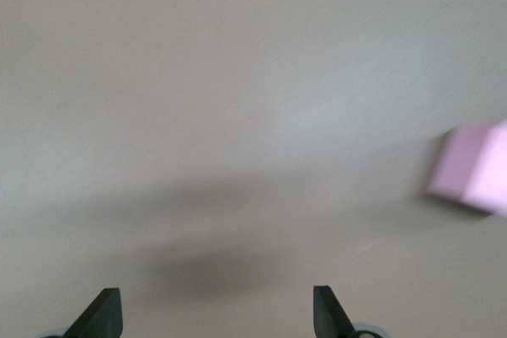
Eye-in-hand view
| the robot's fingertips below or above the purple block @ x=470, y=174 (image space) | below |
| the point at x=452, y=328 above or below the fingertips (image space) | below |
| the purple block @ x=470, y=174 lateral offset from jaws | 19.0 cm right |
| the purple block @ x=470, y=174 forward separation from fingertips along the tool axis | 9.0 cm |
